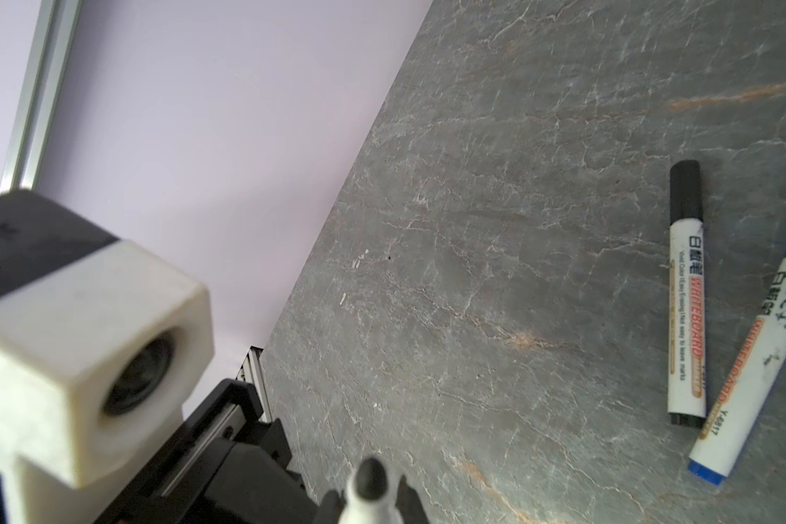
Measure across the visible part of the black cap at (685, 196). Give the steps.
Physical size ≈ 3.2 cm
Endpoints: (685, 160), (686, 217)
Size in the image = √((686 − 685)² + (217 − 160)²) = 57 px
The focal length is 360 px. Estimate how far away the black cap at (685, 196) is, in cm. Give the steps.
Distance = focal length × physical size ÷ size in the image = 360 × 3.2 ÷ 57 = 20.2 cm
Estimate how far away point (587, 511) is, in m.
0.207
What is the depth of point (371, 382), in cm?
39.3
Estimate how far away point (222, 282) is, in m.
0.620
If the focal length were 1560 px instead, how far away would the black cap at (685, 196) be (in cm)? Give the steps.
Distance = focal length × physical size ÷ size in the image = 1560 × 3.2 ÷ 57 = 87.6 cm
